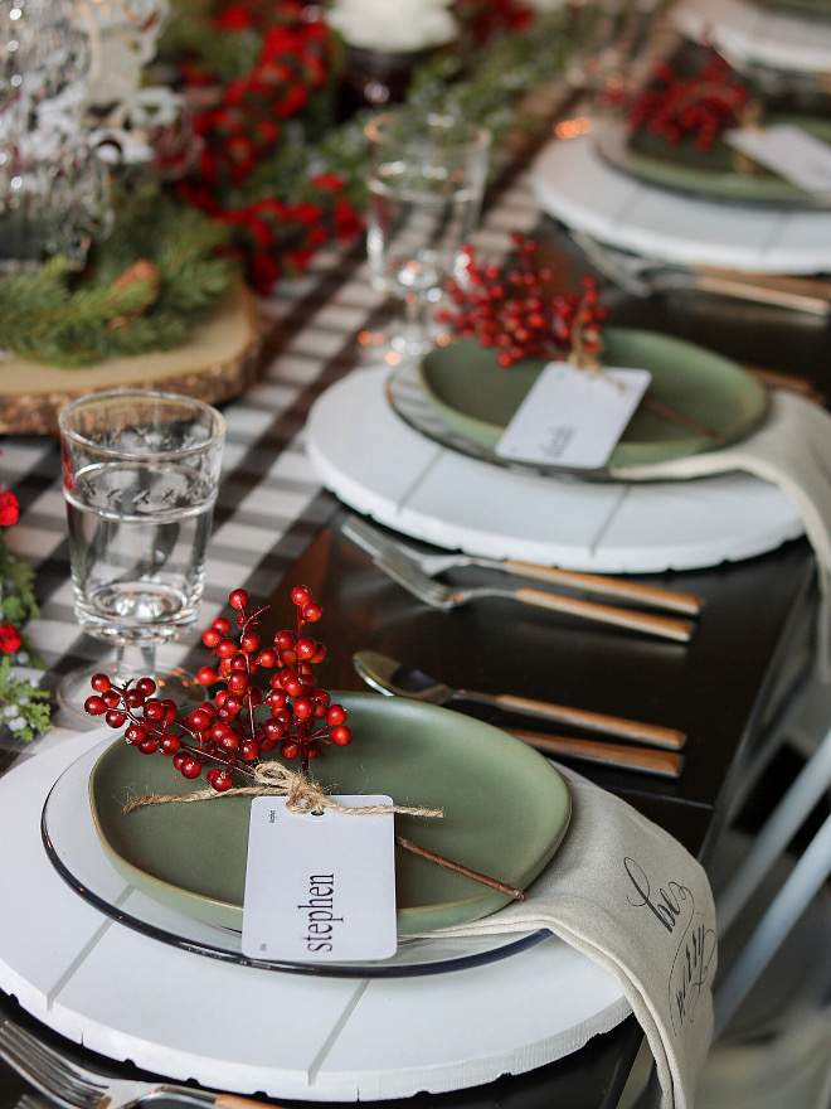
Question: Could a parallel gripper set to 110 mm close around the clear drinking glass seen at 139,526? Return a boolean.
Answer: true

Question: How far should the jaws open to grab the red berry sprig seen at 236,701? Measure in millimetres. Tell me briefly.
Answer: The red berry sprig seen at 236,701: about 88 mm.

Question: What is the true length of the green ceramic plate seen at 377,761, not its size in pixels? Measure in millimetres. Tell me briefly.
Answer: I make the green ceramic plate seen at 377,761 about 200 mm.

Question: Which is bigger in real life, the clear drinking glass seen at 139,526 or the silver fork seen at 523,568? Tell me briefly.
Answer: The silver fork.

